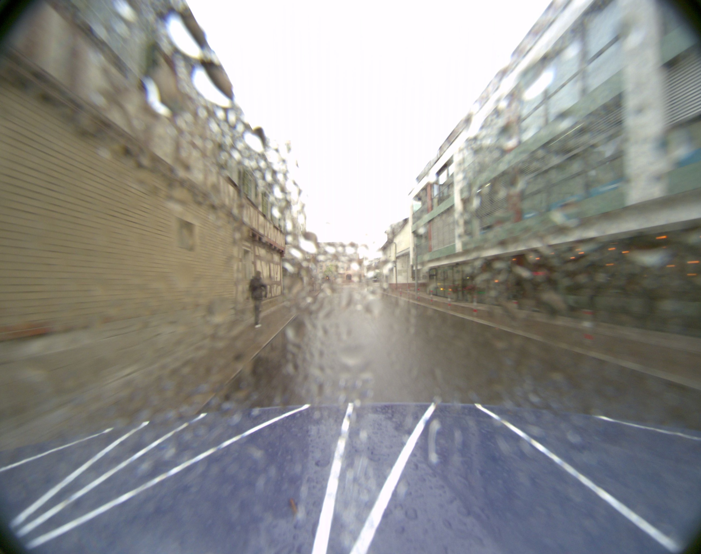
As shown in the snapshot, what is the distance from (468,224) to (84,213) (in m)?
14.0

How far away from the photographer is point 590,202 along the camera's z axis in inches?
260

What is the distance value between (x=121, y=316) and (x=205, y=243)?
2.94m

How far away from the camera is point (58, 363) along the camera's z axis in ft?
9.42

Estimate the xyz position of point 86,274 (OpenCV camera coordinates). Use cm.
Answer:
(-349, -6, 324)

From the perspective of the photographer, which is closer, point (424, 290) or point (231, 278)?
point (231, 278)

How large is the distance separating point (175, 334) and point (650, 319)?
11762 mm

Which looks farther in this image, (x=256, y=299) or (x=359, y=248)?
(x=359, y=248)

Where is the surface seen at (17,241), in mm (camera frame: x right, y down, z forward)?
(-3461, -400, 2550)

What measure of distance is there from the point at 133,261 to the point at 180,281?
4.14ft

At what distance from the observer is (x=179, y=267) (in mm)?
5241

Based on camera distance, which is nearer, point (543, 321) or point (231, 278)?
point (231, 278)

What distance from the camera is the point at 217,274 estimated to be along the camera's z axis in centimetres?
689

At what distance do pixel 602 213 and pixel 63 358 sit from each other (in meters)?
10.7

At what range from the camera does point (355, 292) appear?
24.2m

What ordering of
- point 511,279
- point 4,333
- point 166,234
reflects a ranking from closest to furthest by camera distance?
1. point 4,333
2. point 166,234
3. point 511,279

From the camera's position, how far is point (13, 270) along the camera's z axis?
2.51 meters

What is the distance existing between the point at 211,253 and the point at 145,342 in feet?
9.88

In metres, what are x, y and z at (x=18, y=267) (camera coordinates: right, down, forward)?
(-3.46, -0.13, 2.55)

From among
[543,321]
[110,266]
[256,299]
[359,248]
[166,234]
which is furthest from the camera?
[359,248]

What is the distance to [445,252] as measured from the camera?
1542 cm

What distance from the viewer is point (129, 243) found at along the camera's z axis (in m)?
3.94

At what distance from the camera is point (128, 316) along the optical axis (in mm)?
3878
